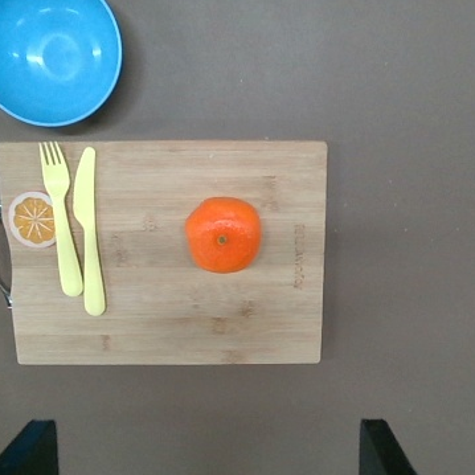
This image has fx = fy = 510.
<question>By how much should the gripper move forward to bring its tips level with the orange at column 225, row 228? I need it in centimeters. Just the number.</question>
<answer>30.7</answer>
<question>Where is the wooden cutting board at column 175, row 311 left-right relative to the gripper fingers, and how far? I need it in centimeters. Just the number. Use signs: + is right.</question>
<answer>-6.1</answer>
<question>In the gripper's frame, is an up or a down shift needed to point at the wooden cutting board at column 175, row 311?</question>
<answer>down</answer>
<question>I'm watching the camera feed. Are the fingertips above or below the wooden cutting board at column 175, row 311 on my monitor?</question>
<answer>below</answer>
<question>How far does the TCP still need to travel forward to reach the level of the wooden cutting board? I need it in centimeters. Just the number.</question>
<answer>37.4</answer>
